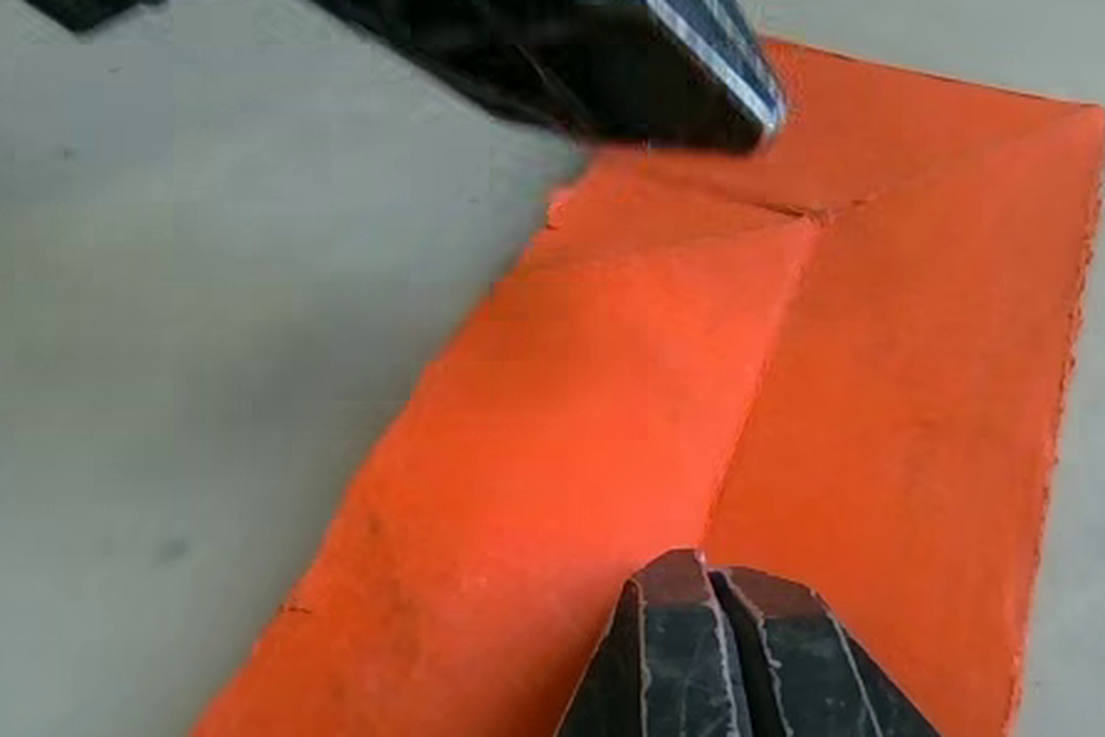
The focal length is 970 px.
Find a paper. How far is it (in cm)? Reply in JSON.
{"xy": [787, 362], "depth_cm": 12.4}
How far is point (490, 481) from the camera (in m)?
0.11
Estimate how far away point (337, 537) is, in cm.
10.5
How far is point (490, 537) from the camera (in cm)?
10.7
